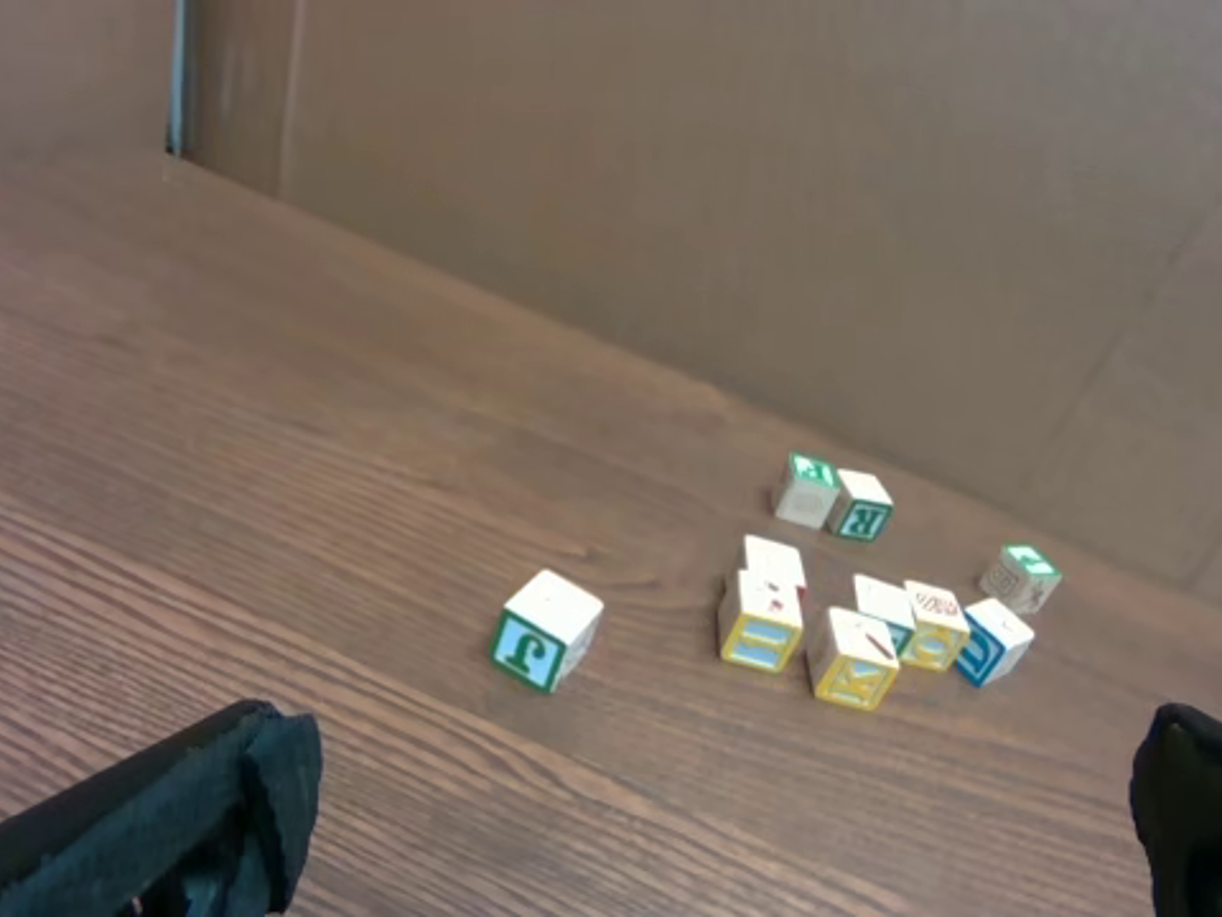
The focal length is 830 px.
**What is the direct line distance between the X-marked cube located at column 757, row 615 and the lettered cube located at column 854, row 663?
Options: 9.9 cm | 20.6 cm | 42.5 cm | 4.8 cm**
4.8 cm

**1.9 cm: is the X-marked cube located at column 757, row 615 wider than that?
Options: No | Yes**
Yes

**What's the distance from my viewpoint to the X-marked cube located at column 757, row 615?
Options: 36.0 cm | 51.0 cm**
36.0 cm

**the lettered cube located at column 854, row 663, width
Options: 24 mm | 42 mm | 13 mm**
42 mm

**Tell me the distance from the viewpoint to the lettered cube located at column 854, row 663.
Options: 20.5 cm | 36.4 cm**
36.4 cm

